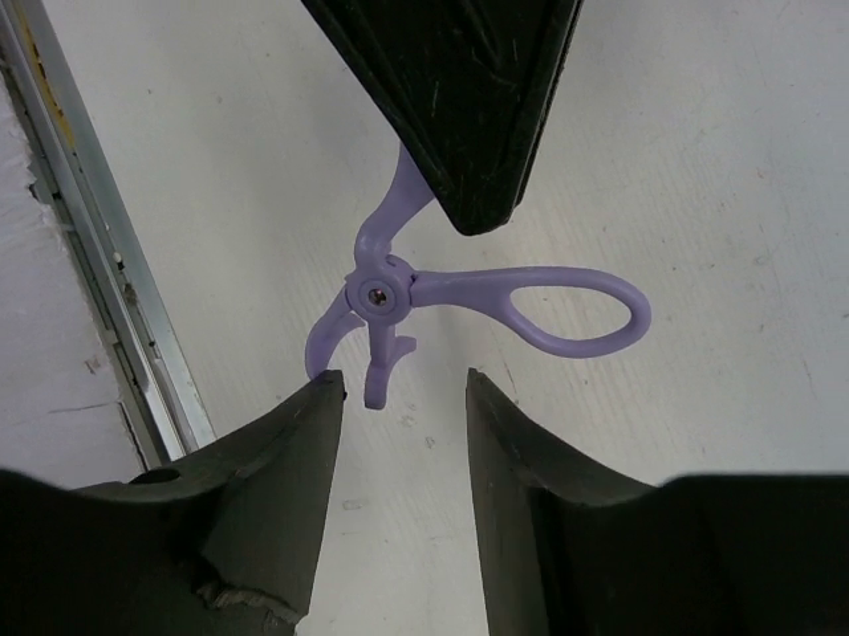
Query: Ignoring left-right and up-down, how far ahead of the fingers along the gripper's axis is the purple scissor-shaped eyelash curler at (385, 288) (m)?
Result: 0.012
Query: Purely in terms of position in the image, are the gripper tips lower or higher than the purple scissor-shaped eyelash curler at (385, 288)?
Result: lower
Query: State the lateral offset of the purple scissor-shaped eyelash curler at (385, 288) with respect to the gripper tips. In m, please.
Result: 0.004 to the left
